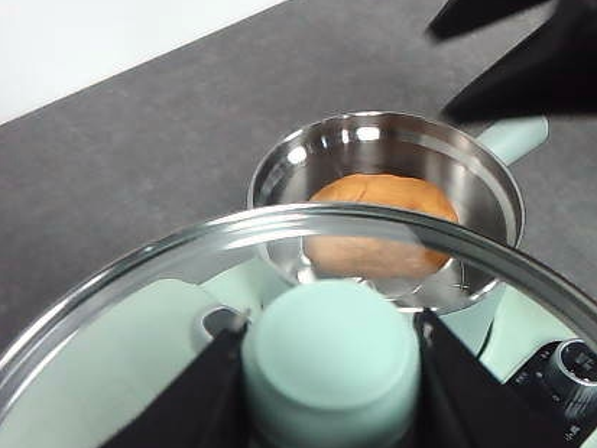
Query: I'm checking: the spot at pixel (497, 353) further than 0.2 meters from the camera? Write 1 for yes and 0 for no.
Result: 1
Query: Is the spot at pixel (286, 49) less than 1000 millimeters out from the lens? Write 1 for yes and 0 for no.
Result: 1
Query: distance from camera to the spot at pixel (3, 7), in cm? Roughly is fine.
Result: 59 centimeters.
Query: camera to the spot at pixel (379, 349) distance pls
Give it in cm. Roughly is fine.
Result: 11 centimeters.
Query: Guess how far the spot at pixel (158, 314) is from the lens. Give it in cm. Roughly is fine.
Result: 17 centimeters.
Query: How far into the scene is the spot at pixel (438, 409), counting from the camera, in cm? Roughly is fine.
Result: 9 centimeters.
